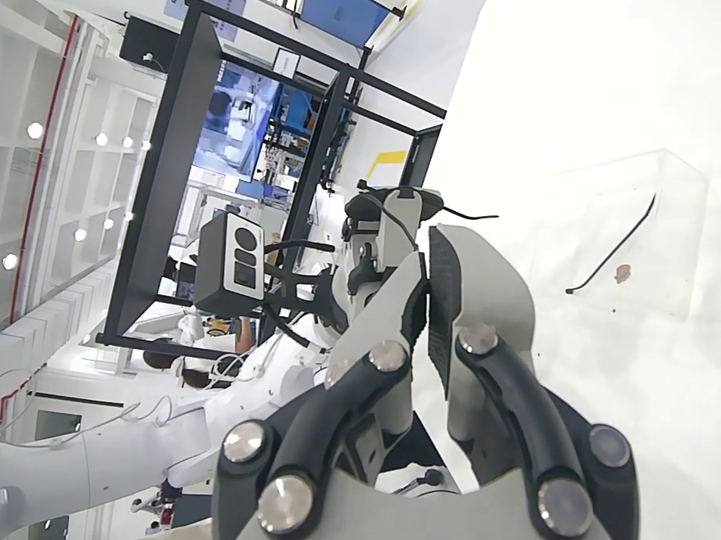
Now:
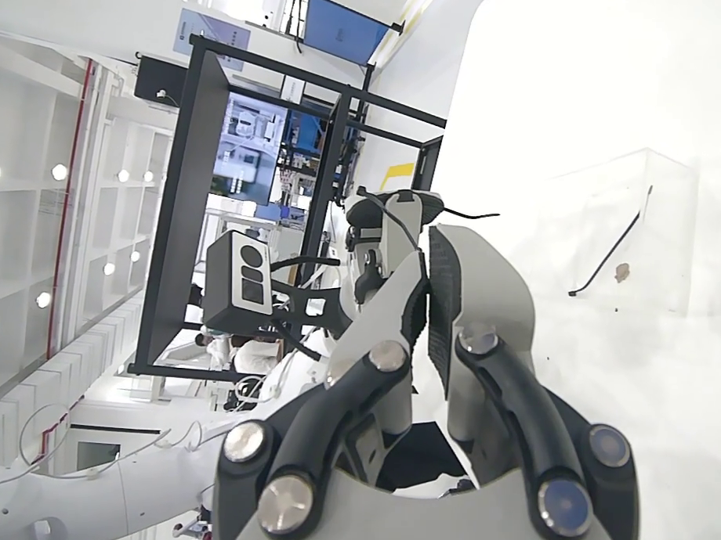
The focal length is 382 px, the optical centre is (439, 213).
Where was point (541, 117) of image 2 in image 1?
[547, 113]
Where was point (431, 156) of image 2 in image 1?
[425, 145]
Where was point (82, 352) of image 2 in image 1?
[47, 318]
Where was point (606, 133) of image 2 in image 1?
[616, 133]
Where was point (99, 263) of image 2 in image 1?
[70, 228]
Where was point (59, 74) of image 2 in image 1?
[43, 29]
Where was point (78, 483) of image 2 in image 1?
[40, 452]
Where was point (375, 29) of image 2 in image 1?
[375, 11]
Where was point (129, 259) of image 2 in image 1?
[102, 226]
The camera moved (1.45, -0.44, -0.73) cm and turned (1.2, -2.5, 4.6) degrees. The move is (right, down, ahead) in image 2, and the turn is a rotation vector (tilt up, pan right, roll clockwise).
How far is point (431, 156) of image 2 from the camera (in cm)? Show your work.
Same point in image 1: (425, 145)
Lens distortion: small
With the camera's turn undone = (425, 145) rotated by (-1.2, 2.5, -4.6) degrees = (437, 154)
Shift in x = 437 − 431 = 6 px, too small to triangulate
Estimated depth ≈ 110.6 cm
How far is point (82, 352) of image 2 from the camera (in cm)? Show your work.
Same point in image 1: (47, 318)
Lens distortion: too large to triangulate
Estimated depth ≈ 314.2 cm
